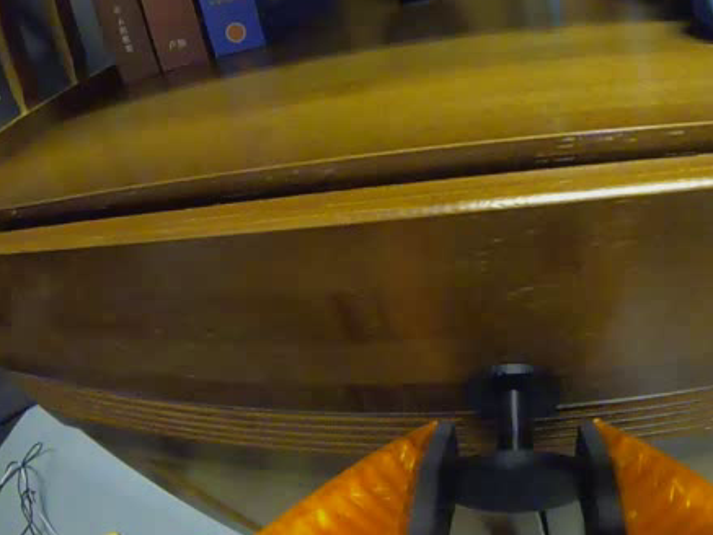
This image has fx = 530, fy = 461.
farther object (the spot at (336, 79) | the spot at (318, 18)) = spot at (318, 18)
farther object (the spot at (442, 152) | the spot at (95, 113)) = spot at (95, 113)
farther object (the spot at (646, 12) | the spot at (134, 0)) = spot at (134, 0)
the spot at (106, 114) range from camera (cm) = 25
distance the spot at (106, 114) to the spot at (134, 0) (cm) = 11
